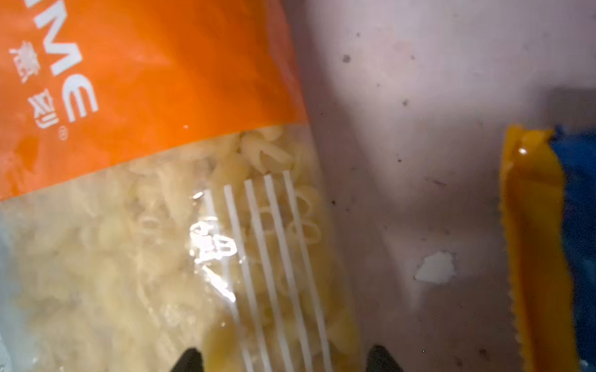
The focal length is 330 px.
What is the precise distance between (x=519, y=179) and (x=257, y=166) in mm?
64

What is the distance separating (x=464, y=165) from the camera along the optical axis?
10.7cm

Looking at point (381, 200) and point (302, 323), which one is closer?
point (302, 323)

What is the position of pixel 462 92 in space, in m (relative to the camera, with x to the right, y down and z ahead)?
(0.051, -0.028, 0.107)

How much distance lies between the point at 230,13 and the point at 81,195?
0.239ft

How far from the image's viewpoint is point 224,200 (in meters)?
0.093

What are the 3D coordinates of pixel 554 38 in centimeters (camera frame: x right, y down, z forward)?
(7.3, -4.0, 9.8)

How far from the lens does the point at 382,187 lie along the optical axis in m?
0.115

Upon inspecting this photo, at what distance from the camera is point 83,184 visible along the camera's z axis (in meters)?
0.104

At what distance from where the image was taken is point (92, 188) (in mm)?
104

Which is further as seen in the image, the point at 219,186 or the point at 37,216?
the point at 37,216

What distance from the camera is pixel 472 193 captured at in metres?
0.106

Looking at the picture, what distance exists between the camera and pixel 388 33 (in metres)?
0.115

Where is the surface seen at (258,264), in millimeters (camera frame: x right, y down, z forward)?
(-11, 20, 93)

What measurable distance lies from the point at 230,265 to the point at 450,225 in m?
0.069

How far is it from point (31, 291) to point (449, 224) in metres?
0.153

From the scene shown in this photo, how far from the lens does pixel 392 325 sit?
0.374ft

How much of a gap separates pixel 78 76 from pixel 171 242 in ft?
0.176

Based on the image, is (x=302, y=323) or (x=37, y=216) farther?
(x=37, y=216)

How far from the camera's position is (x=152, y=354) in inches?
4.22

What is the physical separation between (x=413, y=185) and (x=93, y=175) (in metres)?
0.103
